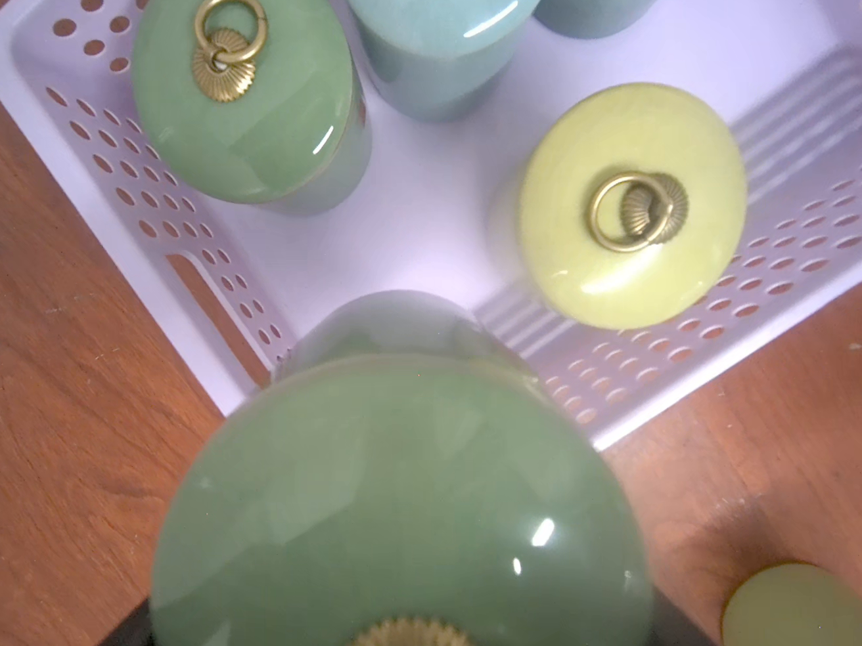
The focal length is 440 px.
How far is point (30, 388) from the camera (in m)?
0.27
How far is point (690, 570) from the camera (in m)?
0.27
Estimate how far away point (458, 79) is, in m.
0.17
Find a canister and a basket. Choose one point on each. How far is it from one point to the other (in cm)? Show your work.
Canister: pixel (248, 92), depth ≈ 15.3 cm
Basket: pixel (853, 33), depth ≈ 21.5 cm
Gap across the image ≈ 27.9 cm
Depth gap = 21.5 - 15.3 = 6.2 cm
Distance = √(gap across the image² + depth gap²) = √(27.9² + 6.2²) = 28.6 cm
